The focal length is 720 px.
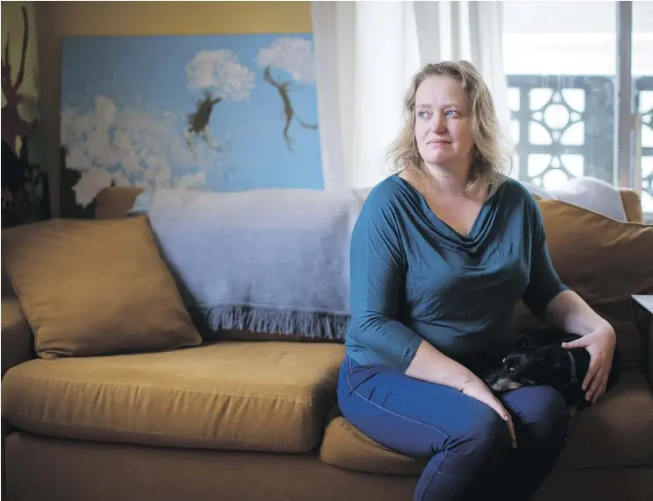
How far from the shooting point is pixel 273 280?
2182 millimetres

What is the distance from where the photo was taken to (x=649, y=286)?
203cm

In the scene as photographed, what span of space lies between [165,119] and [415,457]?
72.0 inches

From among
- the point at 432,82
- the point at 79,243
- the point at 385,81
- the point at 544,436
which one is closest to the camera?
the point at 544,436

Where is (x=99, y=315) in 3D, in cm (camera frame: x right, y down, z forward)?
(-63, 18, 200)

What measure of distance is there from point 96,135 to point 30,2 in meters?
0.56

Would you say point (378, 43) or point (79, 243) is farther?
point (378, 43)

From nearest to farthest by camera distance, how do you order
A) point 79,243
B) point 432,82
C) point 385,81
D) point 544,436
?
point 544,436 → point 432,82 → point 79,243 → point 385,81

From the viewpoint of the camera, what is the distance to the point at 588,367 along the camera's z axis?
168 cm

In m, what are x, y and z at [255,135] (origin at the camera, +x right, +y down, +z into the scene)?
(-0.28, -0.45, 2.84)

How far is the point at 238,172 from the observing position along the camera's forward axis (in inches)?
113

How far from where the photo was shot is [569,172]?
292 centimetres

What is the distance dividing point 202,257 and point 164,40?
3.55 feet

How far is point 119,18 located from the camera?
2883 millimetres

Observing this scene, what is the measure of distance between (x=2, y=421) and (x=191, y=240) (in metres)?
0.74

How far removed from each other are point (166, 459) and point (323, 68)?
1.60 m

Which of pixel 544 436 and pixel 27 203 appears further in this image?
pixel 27 203

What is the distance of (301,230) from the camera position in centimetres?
219

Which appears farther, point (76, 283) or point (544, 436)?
point (76, 283)

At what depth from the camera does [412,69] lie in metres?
2.72

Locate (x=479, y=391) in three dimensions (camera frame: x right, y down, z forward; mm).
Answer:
(319, 293, 1506)

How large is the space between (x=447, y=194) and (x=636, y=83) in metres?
1.50

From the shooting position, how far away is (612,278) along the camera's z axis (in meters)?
2.03
